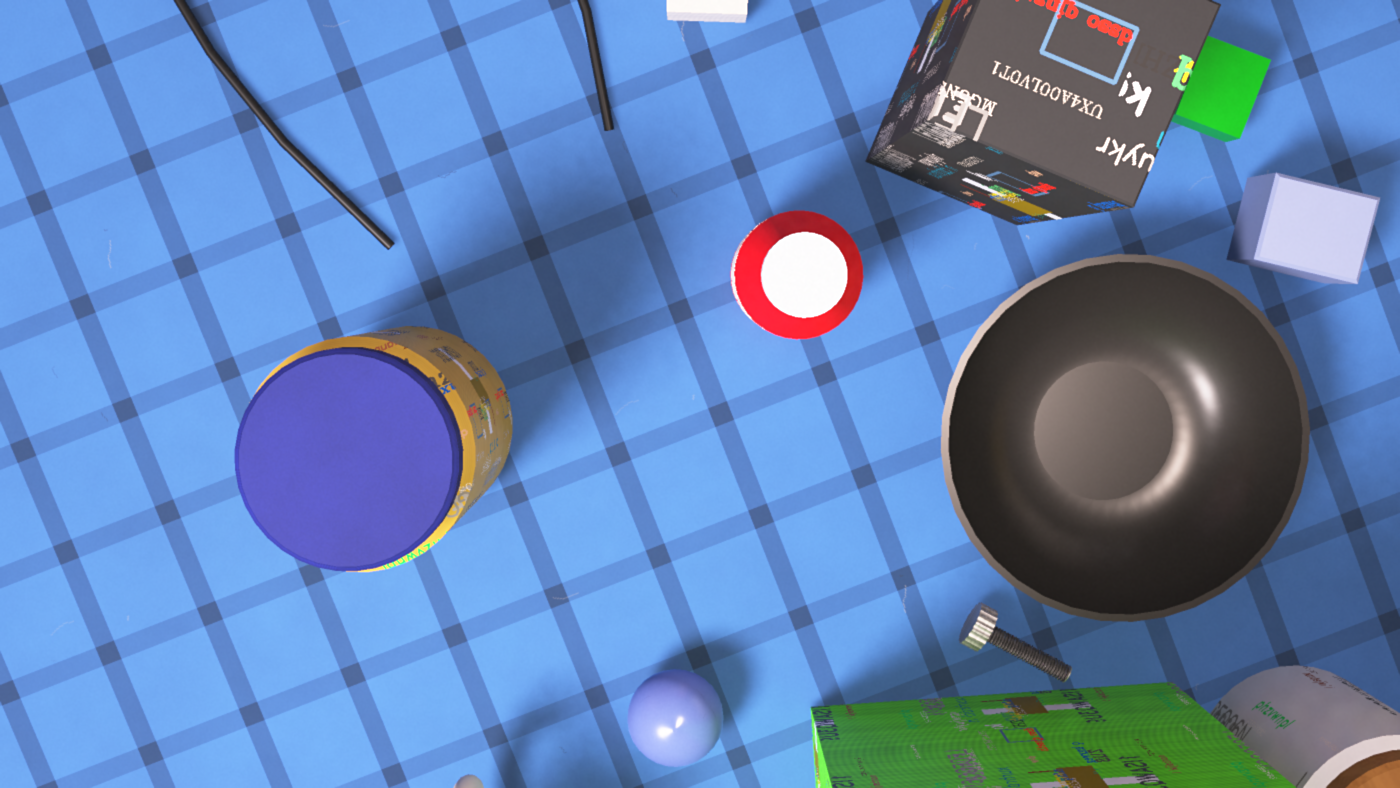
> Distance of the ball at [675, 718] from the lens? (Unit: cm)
It's roughly 71.0 cm from the lens.
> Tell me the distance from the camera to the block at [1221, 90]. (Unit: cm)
Approximately 71.4 cm.
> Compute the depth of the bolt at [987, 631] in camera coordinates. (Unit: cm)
It's 72.9 cm away.
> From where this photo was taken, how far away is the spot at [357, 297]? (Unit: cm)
Approximately 73.8 cm.
